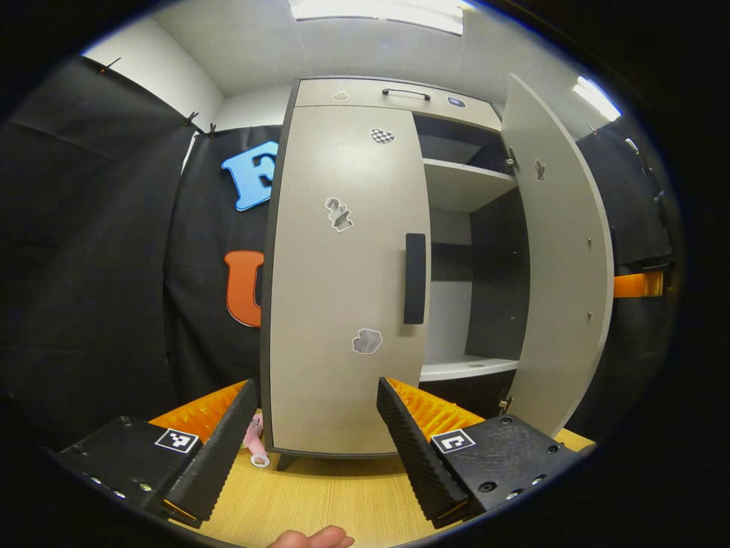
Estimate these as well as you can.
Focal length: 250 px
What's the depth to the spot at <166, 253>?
Roughly 0.683 m.
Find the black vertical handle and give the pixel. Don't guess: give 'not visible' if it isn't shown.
<415, 277>
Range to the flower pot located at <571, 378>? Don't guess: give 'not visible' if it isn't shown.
not visible
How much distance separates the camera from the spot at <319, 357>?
Roughly 0.359 m.
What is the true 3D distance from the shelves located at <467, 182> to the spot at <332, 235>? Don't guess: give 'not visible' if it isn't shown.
Roughly 0.341 m.
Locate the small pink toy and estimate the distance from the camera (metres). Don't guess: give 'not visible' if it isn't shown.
<254, 434>, 0.439 m
